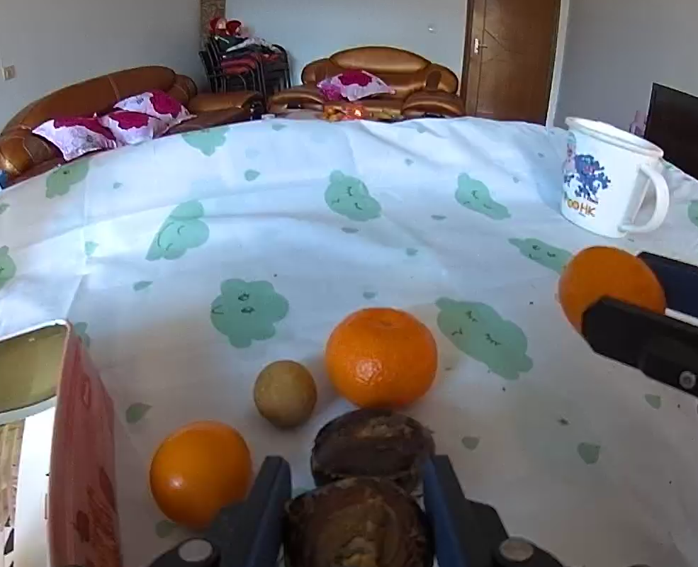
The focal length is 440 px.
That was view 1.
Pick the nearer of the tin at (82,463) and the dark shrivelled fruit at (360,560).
dark shrivelled fruit

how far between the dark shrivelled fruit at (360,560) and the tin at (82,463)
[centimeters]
10.1

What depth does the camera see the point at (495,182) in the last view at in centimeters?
40.5

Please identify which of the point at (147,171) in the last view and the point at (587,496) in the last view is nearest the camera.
point at (587,496) in the last view

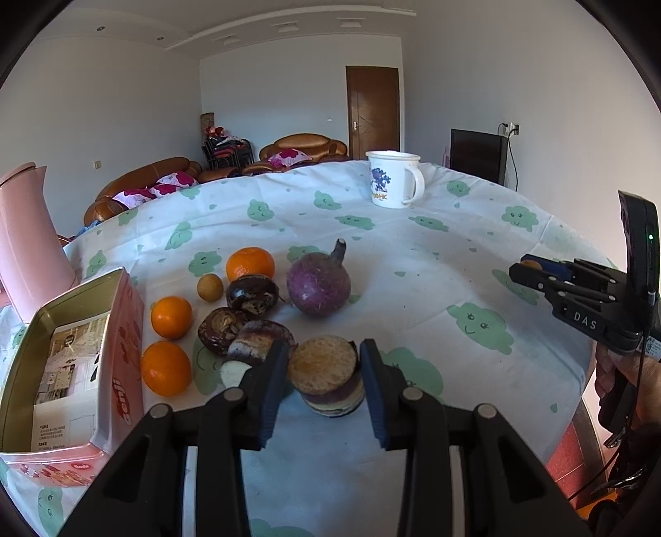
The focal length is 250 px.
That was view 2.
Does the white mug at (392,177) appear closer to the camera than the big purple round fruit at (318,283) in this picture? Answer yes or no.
No

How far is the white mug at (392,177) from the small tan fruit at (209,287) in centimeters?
33.2

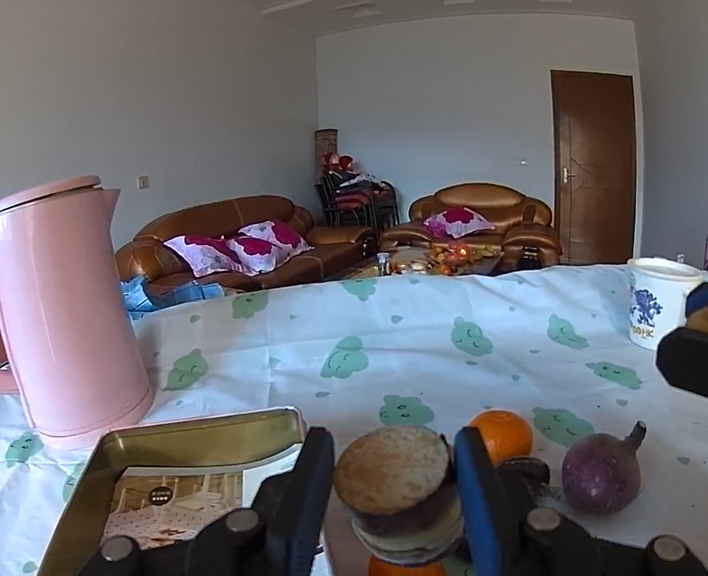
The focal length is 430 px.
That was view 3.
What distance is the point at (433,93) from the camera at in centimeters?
411.1

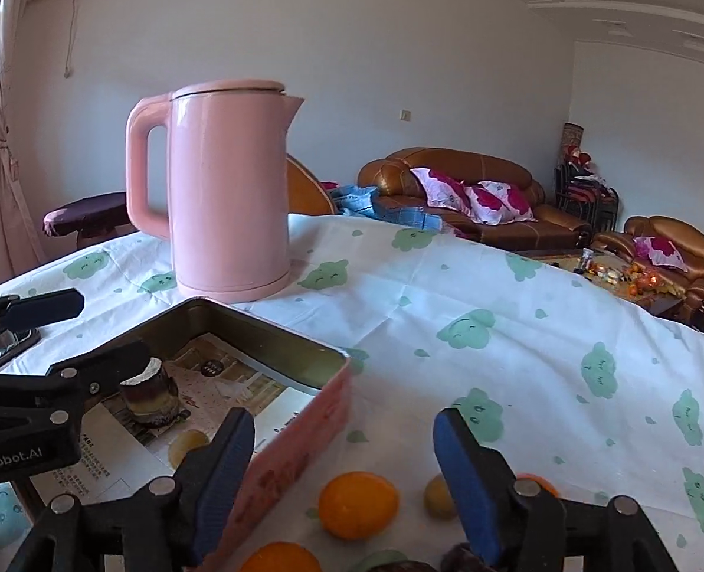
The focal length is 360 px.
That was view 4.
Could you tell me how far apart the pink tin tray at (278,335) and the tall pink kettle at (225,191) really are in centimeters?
16.8

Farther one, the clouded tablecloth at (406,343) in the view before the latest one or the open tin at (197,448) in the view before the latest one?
clouded tablecloth

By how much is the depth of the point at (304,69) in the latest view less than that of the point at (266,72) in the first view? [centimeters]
136.6

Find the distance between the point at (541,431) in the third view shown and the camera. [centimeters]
29.0

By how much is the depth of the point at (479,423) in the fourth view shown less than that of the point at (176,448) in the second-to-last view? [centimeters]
4.0

